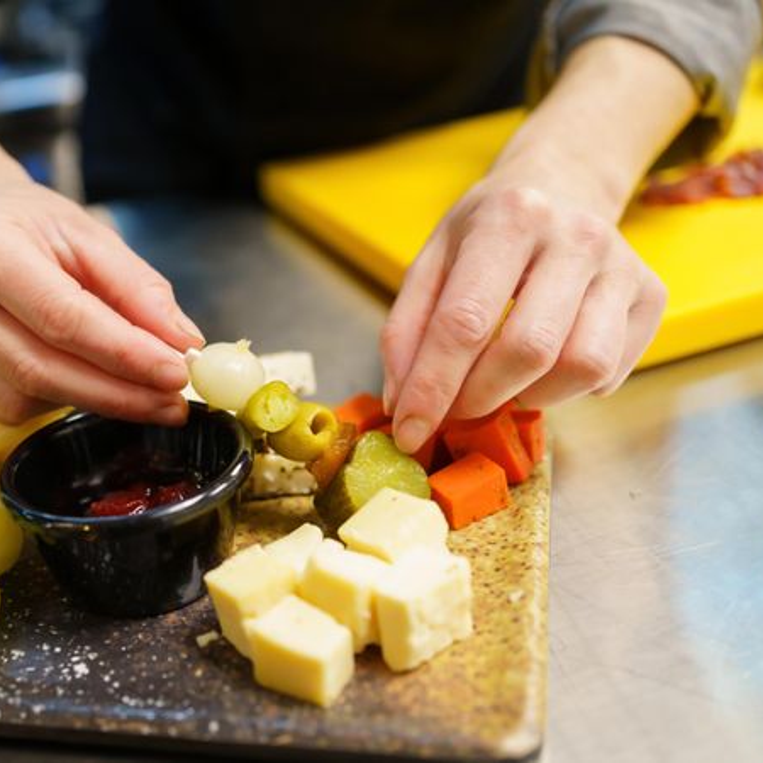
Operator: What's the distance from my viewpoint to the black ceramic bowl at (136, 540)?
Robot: 43.8 centimetres
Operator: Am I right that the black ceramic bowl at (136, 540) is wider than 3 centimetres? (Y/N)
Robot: Y
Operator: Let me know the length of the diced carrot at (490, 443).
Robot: 2.7 centimetres
